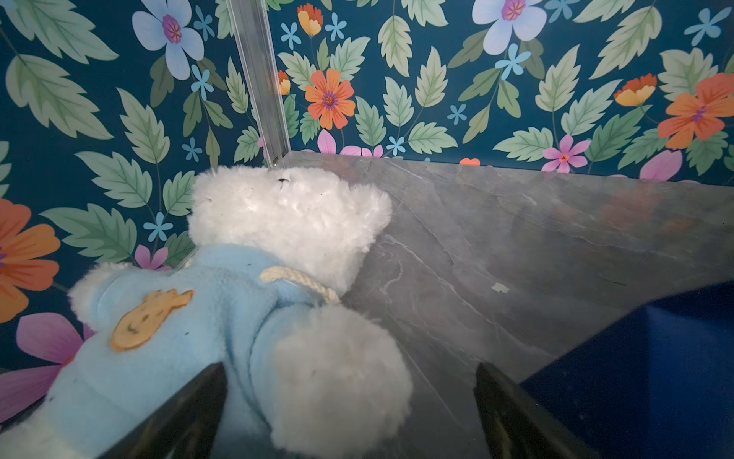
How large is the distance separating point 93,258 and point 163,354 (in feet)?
0.807

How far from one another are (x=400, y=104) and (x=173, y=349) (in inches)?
16.39

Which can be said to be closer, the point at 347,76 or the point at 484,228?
the point at 484,228

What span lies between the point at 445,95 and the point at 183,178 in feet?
1.260

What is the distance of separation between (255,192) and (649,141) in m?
0.516

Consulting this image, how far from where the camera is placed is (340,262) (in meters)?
0.167

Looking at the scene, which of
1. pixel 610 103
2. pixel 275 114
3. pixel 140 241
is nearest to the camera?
pixel 140 241

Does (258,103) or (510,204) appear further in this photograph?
(258,103)

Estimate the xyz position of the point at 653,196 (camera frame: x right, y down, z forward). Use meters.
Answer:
(0.396, -0.043, 0.340)

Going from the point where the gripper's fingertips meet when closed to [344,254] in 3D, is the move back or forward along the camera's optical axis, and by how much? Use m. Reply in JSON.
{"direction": "forward", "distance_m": 0.073}

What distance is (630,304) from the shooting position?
0.221 metres

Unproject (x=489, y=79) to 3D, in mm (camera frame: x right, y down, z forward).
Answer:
(192, -202, 363)

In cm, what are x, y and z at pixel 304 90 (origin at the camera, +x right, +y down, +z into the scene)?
(-8.6, -22.2, 43.4)

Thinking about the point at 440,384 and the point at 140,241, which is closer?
the point at 440,384

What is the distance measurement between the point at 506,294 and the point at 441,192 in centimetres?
16.8

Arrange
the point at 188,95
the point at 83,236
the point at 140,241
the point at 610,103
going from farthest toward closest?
the point at 610,103 → the point at 188,95 → the point at 140,241 → the point at 83,236

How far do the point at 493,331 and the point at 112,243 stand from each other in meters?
0.373

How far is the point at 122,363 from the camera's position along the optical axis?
9.2 centimetres

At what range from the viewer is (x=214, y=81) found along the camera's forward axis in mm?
349

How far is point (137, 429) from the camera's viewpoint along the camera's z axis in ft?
0.215

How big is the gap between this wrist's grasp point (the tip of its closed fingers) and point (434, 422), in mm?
108

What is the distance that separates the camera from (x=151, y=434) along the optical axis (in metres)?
0.063

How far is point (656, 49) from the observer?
0.305m

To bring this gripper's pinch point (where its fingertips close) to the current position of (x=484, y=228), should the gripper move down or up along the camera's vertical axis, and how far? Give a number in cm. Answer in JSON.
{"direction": "up", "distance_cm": 5.3}

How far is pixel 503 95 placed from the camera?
0.370 metres

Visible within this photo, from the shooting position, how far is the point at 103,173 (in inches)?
9.79

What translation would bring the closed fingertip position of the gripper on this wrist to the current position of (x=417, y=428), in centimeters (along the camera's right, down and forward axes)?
(4.0, 6.7, 6.9)
